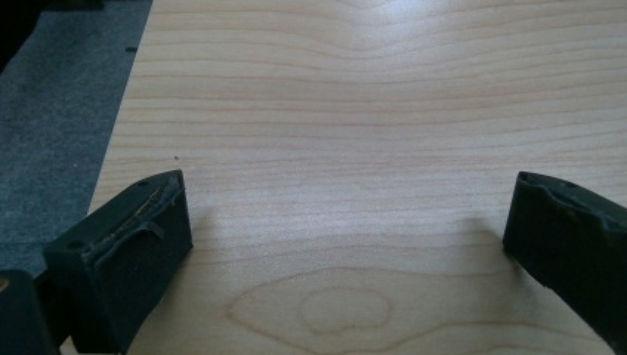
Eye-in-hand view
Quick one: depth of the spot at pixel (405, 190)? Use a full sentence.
The camera depth at the spot at pixel (405, 190) is 11 cm.
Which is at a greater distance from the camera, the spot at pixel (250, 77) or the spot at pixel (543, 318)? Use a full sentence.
Between the spot at pixel (543, 318) and the spot at pixel (250, 77), the one that lies farther from the camera is the spot at pixel (250, 77).
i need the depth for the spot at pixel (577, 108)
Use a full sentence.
The spot at pixel (577, 108) lies at roughly 12 cm from the camera.
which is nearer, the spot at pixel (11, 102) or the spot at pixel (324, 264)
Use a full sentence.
Depth-wise, of the spot at pixel (11, 102) and the spot at pixel (324, 264), the nearer is the spot at pixel (324, 264).
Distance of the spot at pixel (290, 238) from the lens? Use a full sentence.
From the lens, the spot at pixel (290, 238) is about 11 cm away.
